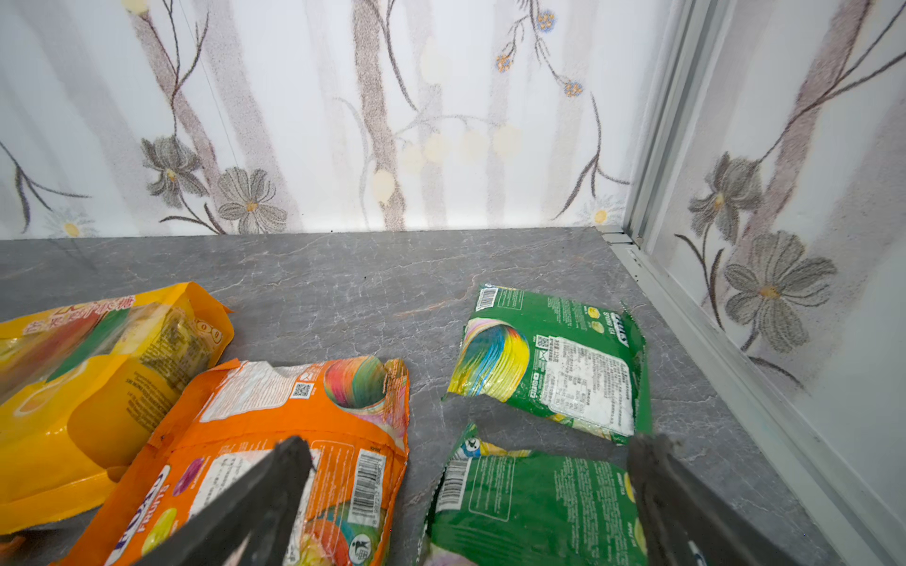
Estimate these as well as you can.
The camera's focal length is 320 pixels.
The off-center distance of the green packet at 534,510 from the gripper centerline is 3.7 centimeters right.
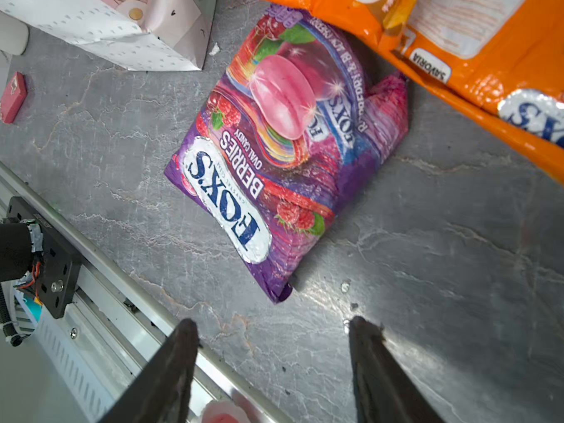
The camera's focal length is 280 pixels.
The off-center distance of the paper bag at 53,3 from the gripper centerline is 14.3 centimeters left.
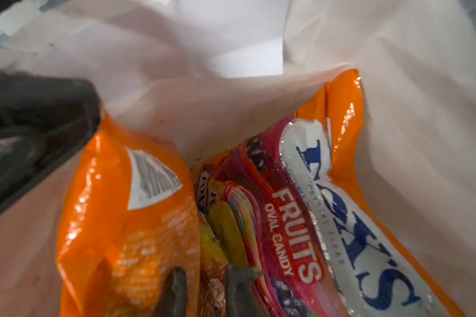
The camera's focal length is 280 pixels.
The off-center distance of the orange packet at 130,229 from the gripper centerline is 2.1 centimeters left.
